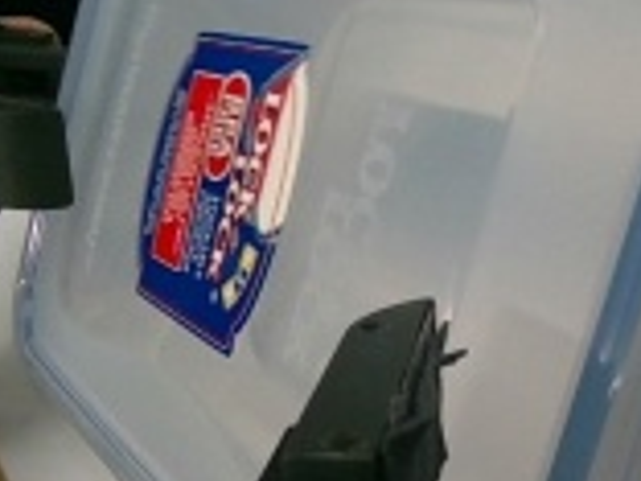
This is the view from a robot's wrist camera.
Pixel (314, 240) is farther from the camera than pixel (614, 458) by 9.1 cm.
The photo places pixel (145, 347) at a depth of 21.4 cm.
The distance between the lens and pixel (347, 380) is 8.1 cm.
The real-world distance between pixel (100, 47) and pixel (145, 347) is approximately 8.3 cm.
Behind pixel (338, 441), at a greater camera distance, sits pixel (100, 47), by 17.9 cm.
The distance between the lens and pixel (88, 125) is 25.3 cm.
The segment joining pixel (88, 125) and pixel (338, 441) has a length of 19.6 cm.
